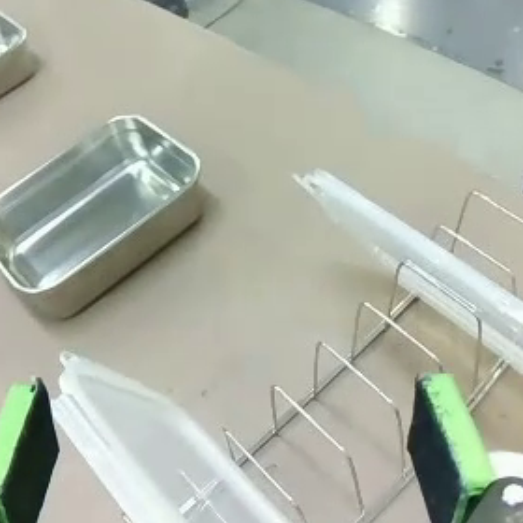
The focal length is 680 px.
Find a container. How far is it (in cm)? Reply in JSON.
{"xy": [113, 200], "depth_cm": 62.9}
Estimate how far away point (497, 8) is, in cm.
216.2
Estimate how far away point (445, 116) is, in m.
1.88
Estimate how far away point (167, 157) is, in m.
0.61
